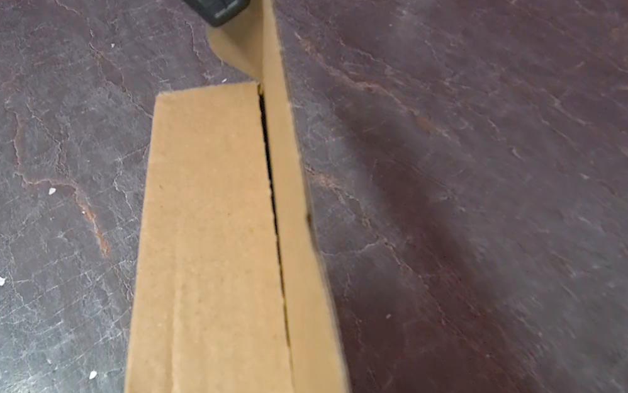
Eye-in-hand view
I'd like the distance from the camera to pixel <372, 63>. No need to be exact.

Maybe 426 millimeters.

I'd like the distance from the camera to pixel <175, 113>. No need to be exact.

Maybe 143 millimeters.

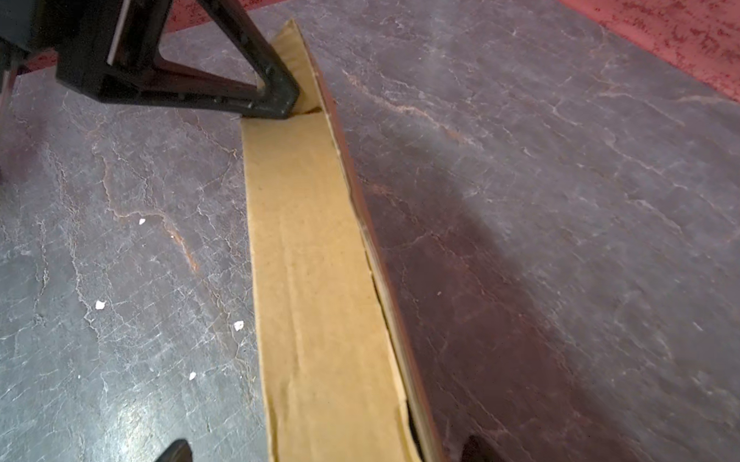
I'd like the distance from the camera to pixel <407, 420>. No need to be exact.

Maybe 86 millimeters.

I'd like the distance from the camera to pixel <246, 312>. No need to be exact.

Maybe 263 millimeters.

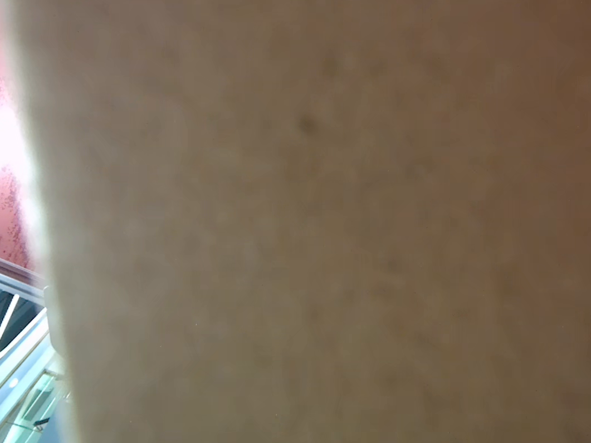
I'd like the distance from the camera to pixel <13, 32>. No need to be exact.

Maybe 44 millimeters.

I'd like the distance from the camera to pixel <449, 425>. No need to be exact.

Maybe 54 millimeters.

